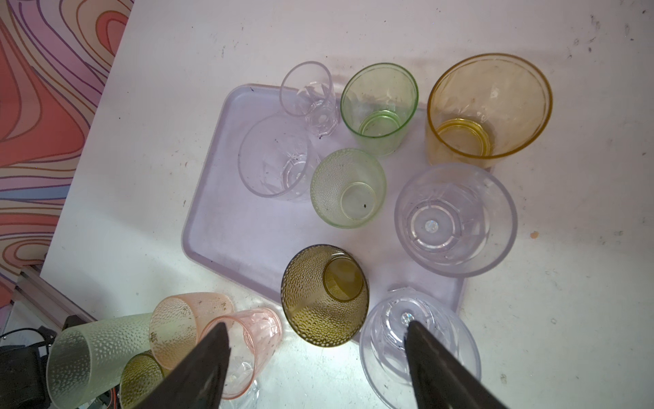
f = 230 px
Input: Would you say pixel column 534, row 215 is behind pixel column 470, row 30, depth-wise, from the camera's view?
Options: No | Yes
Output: No
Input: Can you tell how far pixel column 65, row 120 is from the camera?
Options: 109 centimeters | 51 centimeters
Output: 51 centimeters
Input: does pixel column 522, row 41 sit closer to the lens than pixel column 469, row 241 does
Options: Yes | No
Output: No
